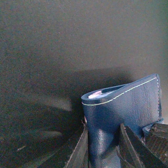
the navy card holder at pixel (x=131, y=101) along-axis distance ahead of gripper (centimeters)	0.6
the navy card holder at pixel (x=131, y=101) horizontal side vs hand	right
